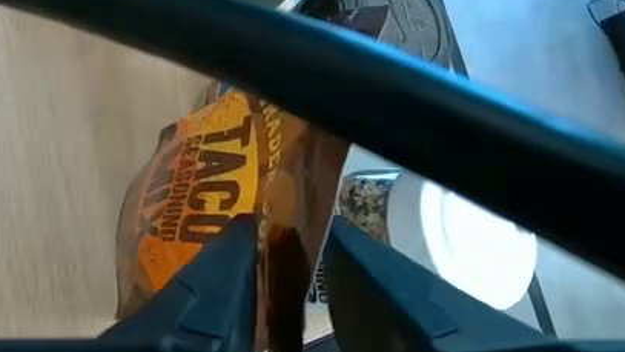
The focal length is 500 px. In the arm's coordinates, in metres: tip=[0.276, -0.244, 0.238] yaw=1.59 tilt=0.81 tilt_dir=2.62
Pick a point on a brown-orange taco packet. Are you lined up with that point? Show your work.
Brown-orange taco packet: pixel (198, 185)
Where the gripper would land, going straight down: (147, 267)
Offset right in the picture ~ -0.014 m, ignoring height (the point only appears right of the landing spot because of the viewpoint)
Offset up in the picture ~ 0.014 m
Picture right, in the arm's axes = (cos(yaw), sin(yaw)) = (cos(1.59), sin(1.59)) = (-0.019, 1.000)
Picture up, in the arm's axes = (-sin(yaw), cos(yaw)) = (-1.000, -0.019)
Move = offset right * picture right + offset up * picture up = -0.014 * (-0.019, 1.000) + 0.014 * (-1.000, -0.019) = (-0.014, -0.014) m
Goal = tip + move = (0.276, -0.244) + (-0.014, -0.014) = (0.262, -0.258) m
Length of the move = sqrt((-0.014)**2 + (-0.014)**2) = 0.01980 m
Lined up (within 0.02 m)? 0.01980 < 0.02, so yes
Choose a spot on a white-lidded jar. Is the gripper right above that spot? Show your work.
White-lidded jar: pixel (467, 240)
Where the gripper would land, going straight down: (147, 267)
Offset right in the picture ~ 0.052 m
Offset up in the picture ~ 0.002 m
Picture right, in the arm's axes = (cos(yaw), sin(yaw)) = (cos(1.59), sin(1.59)) = (-0.019, 1.000)
Picture up, in the arm's axes = (-sin(yaw), cos(yaw)) = (-1.000, -0.019)
Move = offset right * picture right + offset up * picture up = 0.052 * (-0.019, 1.000) + 0.002 * (-1.000, -0.019) = (-0.003, 0.052) m
Goal = tip + move = (0.276, -0.244) + (-0.003, 0.052) = (0.273, -0.192) m
Length of the move = sqrt((-0.003)**2 + 0.052**2) = 0.052 m
Lined up (within 0.02 m)? 0.052 >= 0.02, so no
